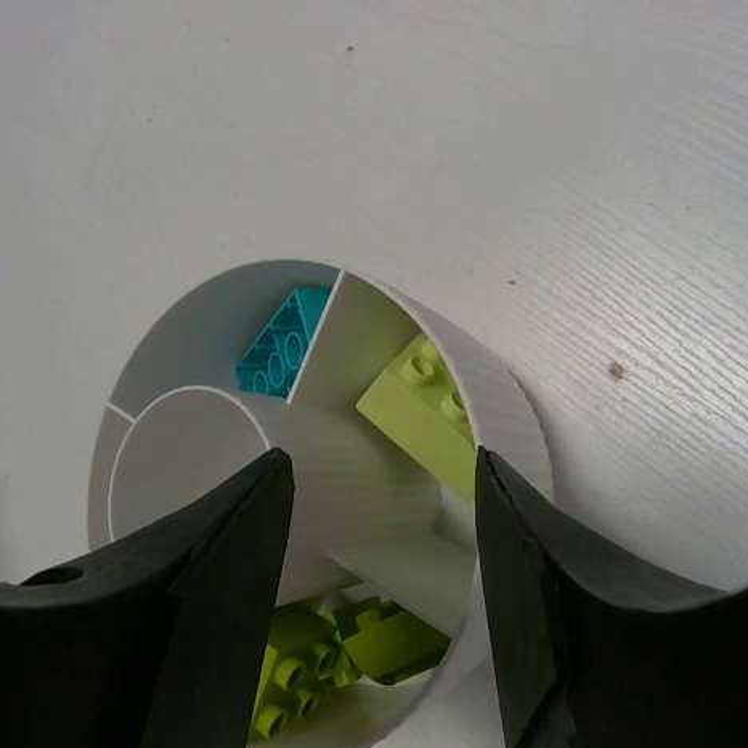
One person says the lime green lego at column 414, row 402 is left of the cyan lego at column 268, row 368 in the camera view; another says right. Which word did the correct person use: left or right?

right

Turned upside down, would this picture show the cyan lego at column 268, row 368 on the gripper's right?

yes

